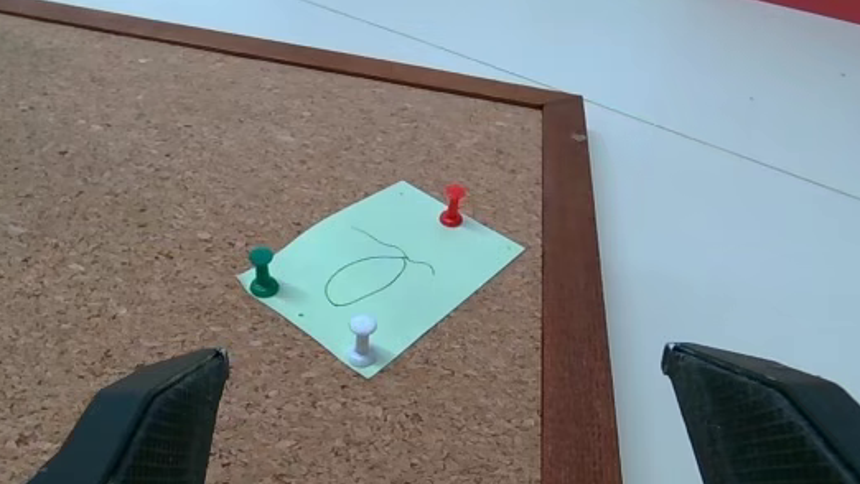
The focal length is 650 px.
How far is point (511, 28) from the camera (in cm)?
38.1
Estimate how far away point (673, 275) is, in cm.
22.3
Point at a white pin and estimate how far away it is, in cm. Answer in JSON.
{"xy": [361, 339], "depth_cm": 16.0}
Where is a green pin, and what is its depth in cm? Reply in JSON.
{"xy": [262, 270], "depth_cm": 17.5}
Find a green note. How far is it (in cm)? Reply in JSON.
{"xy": [387, 275], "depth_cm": 18.9}
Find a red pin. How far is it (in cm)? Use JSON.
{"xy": [455, 206], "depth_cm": 20.9}
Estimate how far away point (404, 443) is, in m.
0.148
